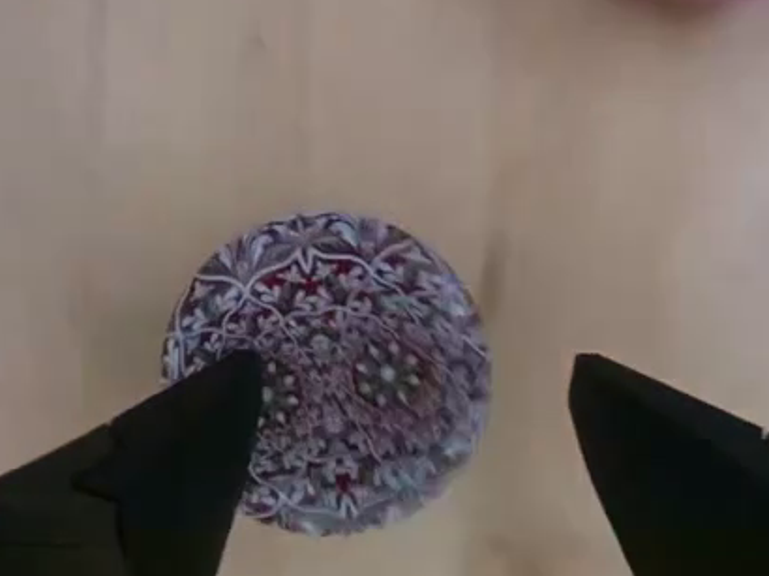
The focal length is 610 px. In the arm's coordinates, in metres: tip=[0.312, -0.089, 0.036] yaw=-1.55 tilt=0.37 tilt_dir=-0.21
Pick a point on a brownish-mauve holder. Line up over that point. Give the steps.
Brownish-mauve holder: at (329, 364)
Going straight down, the gripper lands at: (411, 377)
Gap right in the image ≈ -0.015 m
Gap up in the image ≈ 0.002 m
Image right, in the arm's axes = (cos(yaw), sin(yaw)) = (cos(-1.55), sin(-1.55)) = (0.021, -1.000)
Image up, in the arm's axes = (-sin(yaw), cos(yaw)) = (1.000, 0.021)
Move = gap right * image right + gap up * image up = -0.015 * (0.021, -1.000) + 0.002 * (1.000, 0.021) = (0.002, 0.015) m
Target = tip + move = (0.312, -0.089) + (0.002, 0.015) = (0.314, -0.074) m
Length of the move = sqrt(0.002^2 + 0.015^2) = 0.015 m
Lined up already (within 0.02 m)? 0.015 < 0.02, so yes
